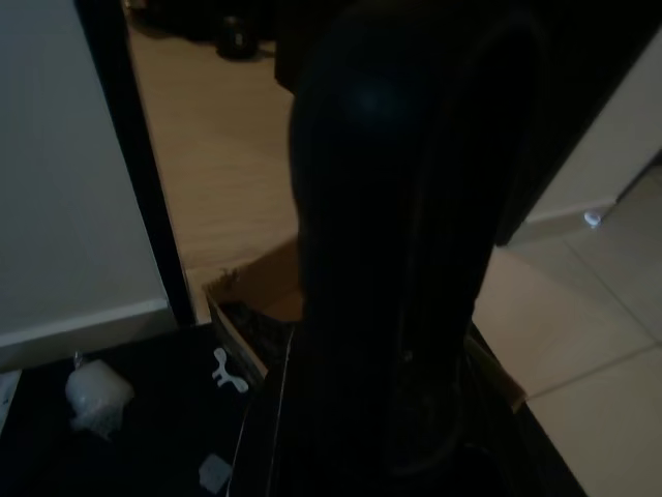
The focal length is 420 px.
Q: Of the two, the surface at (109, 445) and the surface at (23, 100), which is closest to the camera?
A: surface at (23, 100)
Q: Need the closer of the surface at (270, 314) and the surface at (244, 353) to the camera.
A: surface at (244, 353)
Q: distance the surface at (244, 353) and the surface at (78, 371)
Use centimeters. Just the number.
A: 24.1
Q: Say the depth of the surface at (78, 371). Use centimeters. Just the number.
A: 58.0
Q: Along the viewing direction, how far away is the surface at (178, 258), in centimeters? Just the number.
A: 57.7
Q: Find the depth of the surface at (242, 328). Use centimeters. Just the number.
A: 60.9
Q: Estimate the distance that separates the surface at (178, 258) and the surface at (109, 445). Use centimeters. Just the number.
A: 26.9
